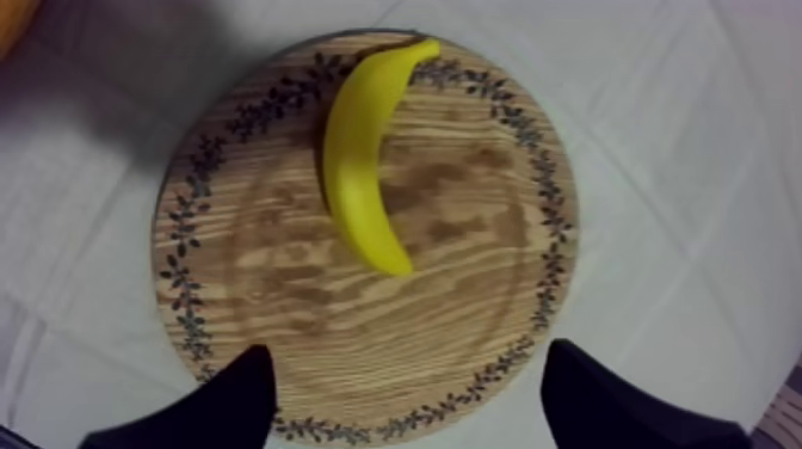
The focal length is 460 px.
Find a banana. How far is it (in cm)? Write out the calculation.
Position in the image: (357, 167)
Endpoints: (361, 258), (386, 48)
Size in pixels = sqrt((386 - 361)^2 + (258 - 48)^2) = 211 px
Physical size: about 13.4 cm
Distance from the camera = focal length * physical size / size in pixels = 460 * 13.4 / 211 = 29.2 cm
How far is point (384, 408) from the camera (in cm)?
35.6
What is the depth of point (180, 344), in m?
0.285
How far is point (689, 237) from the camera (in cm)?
43.5
